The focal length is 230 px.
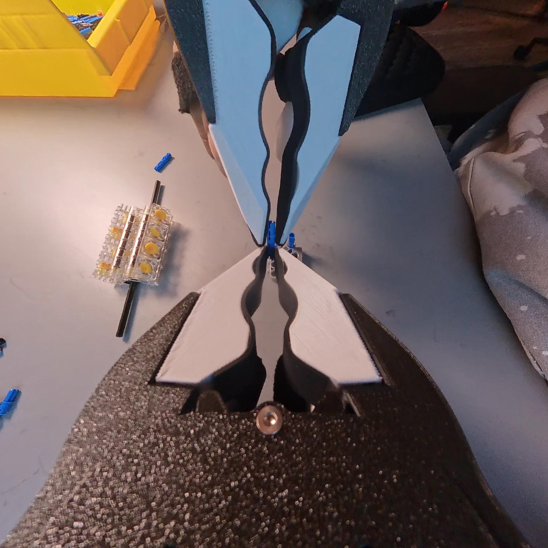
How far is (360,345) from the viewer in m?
0.074

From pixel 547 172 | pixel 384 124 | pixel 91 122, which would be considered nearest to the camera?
pixel 547 172

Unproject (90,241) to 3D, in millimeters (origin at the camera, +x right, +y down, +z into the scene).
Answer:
(-170, -30, 213)

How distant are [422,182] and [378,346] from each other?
212mm

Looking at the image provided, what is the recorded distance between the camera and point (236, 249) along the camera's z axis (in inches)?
8.02

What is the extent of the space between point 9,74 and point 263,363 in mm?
438

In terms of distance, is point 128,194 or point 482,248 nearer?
point 482,248

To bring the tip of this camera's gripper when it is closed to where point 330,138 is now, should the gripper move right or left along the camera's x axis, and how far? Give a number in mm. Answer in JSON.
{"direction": "right", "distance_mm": 29}

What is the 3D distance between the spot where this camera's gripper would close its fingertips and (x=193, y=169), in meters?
0.154

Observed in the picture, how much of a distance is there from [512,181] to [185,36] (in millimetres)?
223

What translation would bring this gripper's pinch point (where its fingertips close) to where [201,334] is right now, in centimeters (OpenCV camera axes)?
(-2.5, 3.5, -7.5)

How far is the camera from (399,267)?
0.189 m

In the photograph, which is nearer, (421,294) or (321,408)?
(321,408)

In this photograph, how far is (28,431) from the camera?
0.515 ft

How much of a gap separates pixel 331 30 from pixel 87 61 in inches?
11.81

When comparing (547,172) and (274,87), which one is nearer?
(547,172)

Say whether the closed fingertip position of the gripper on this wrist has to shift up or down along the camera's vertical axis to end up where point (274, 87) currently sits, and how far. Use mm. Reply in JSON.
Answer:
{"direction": "up", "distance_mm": 216}

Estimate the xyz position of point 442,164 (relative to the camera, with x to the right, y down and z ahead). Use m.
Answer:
(0.166, -0.108, 0.227)

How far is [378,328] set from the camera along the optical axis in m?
0.081

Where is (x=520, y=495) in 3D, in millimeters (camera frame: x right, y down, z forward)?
(142, 128, 133)

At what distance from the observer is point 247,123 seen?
0.334ft

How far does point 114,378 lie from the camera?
64 mm

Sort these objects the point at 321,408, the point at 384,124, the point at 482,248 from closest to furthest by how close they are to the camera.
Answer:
the point at 321,408, the point at 482,248, the point at 384,124

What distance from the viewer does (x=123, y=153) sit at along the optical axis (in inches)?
9.98

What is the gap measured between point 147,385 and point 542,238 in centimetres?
21.7

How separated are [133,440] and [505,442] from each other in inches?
8.19

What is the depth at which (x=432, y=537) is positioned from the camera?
3.8 cm
